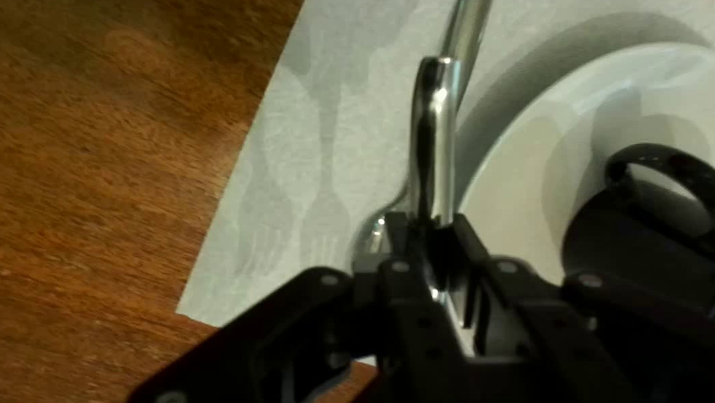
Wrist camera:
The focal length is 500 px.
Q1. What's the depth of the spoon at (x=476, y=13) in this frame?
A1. 0.245 m.

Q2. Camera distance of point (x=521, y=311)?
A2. 0.103 m.

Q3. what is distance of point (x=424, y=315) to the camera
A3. 0.101 m.

